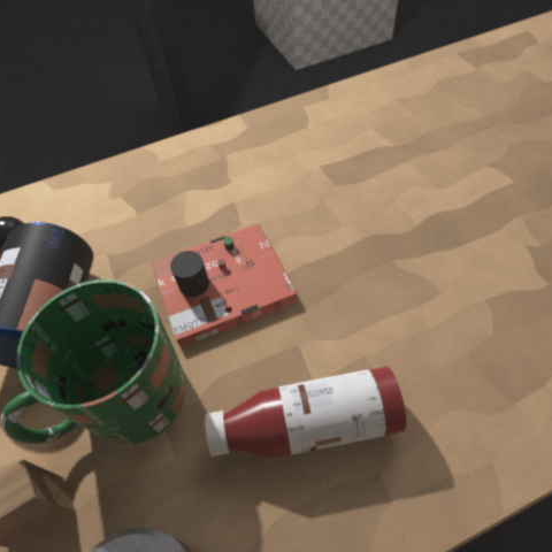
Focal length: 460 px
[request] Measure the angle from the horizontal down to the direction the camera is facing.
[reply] 56°.
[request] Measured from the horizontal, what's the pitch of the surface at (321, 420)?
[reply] 28°.
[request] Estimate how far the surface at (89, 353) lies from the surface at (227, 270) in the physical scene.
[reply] 13.8 cm.
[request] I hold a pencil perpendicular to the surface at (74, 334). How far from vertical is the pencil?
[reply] 88°.
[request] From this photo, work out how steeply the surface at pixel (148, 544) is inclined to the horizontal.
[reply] 0°.
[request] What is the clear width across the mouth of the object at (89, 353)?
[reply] 8.7 cm.
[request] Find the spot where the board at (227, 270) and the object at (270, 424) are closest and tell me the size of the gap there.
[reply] 7.6 cm.
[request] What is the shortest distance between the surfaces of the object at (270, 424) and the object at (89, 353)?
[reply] 2.8 cm.
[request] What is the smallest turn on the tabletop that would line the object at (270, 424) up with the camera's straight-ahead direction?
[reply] 84°.
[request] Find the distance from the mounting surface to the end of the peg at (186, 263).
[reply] 3.2 cm.
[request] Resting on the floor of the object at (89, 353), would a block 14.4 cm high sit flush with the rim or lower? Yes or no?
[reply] No.
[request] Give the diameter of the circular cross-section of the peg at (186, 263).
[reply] 2.9 cm.
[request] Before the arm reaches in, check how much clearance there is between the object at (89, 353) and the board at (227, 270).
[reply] 0.9 cm.
